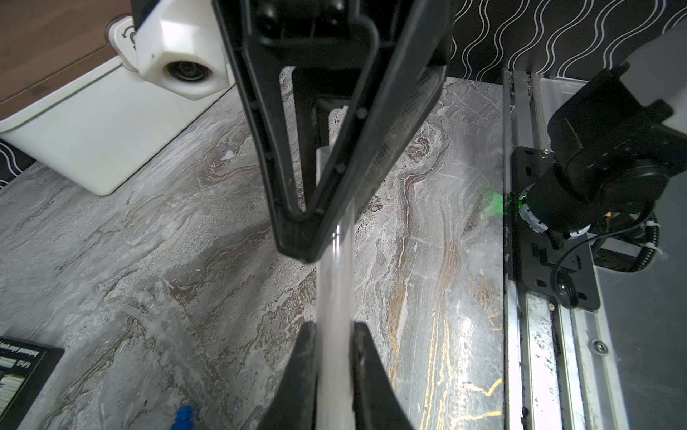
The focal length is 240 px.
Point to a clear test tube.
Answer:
[334,282]

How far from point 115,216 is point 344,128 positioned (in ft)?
1.292

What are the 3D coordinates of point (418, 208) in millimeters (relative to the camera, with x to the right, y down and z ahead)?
(101, 6, 310)

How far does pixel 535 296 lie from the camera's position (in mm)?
252

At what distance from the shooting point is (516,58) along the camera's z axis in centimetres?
44.6

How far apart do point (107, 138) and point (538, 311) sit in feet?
1.774

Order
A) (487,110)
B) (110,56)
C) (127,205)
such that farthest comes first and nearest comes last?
(487,110) → (127,205) → (110,56)

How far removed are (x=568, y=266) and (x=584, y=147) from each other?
13.1cm

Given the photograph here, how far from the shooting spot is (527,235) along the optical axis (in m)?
0.274

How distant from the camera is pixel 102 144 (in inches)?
12.23

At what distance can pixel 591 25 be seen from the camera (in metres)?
0.380

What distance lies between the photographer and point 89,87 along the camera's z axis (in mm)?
275

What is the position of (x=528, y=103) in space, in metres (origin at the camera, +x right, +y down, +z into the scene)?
(0.324, -0.159, 0.410)

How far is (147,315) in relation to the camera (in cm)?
25.5

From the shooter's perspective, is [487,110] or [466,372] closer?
[466,372]

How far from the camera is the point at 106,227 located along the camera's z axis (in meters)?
0.314

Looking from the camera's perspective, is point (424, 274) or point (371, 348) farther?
point (424, 274)

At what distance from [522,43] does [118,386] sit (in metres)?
0.708
